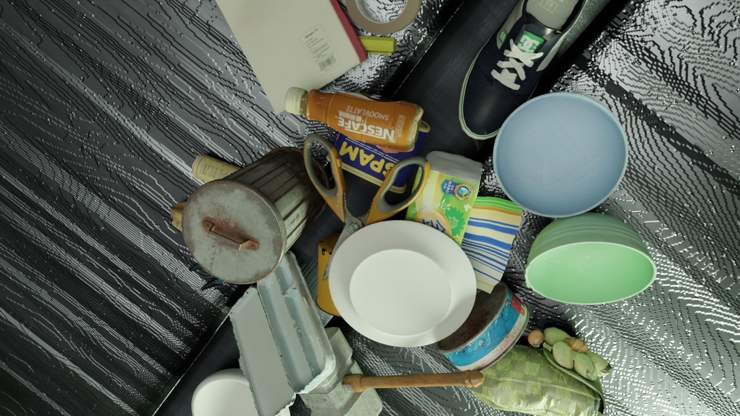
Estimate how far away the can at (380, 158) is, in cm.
70.9
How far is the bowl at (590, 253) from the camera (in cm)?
67.1
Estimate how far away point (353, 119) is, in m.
0.617
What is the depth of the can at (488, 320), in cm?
72.4
